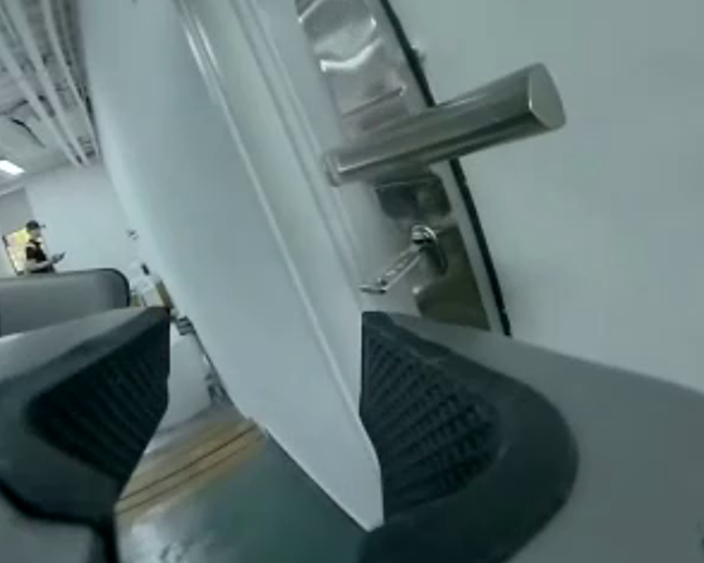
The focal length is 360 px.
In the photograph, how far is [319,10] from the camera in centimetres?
18.9

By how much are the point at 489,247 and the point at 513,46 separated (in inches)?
4.51

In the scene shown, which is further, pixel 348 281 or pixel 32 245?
pixel 32 245

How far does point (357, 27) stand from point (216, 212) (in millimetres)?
508

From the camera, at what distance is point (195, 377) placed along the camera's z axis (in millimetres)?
2149

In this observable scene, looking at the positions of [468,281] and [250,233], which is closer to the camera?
[468,281]

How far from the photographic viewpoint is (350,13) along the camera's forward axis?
0.17m

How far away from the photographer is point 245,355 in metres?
1.04

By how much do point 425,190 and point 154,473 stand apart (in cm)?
195.4

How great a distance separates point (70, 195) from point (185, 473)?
14.644ft

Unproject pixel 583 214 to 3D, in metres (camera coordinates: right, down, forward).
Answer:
(0.110, -0.024, 0.165)

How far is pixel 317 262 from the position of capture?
0.37 meters

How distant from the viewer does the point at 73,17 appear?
4.206 feet

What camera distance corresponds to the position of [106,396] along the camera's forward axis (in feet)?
0.22

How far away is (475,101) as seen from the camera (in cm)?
10.7

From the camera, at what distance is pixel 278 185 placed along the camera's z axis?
1.131 ft

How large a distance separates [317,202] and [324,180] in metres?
0.03

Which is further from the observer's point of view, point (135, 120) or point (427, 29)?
point (135, 120)

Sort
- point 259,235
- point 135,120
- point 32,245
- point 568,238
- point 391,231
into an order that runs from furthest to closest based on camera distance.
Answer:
1. point 32,245
2. point 135,120
3. point 259,235
4. point 391,231
5. point 568,238

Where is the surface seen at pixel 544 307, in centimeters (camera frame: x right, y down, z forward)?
(10.9, 2.0, 21.2)

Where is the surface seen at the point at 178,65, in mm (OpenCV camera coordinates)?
(-260, -316, 433)

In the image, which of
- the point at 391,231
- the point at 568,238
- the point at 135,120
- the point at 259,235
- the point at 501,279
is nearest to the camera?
the point at 568,238

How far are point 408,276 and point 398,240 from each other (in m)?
0.03
